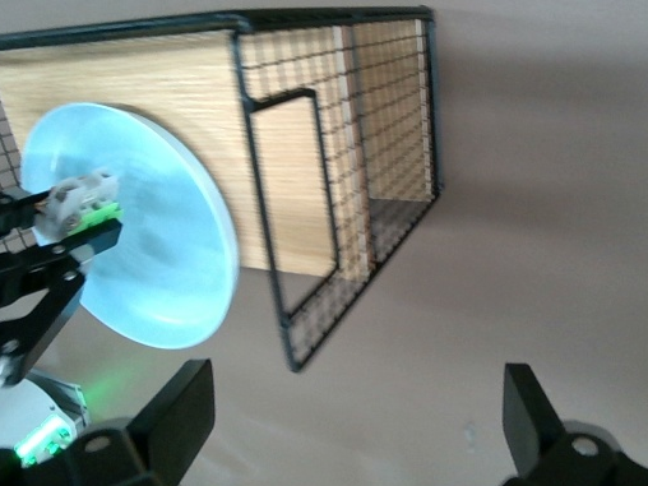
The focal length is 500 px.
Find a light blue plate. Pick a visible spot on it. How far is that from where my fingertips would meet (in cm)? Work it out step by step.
Where the fingertips would meet: pixel (363, 375), depth: about 16.4 cm
Light blue plate: pixel (161, 288), depth: about 37.0 cm
Ahead = object depth - fingertip depth = 37.0 - 16.4 = 20.6 cm
Right of the fingertips: about -16.6 cm
Down from the fingertips: about 1.0 cm
Distance = sqrt(ahead^2 + right^2 + down^2) = sqrt(20.6^2 + (-16.6)^2 + 1.0^2) = 26.5 cm
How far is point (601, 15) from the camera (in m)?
0.35
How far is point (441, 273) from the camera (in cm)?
47.3
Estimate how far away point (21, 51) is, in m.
0.34
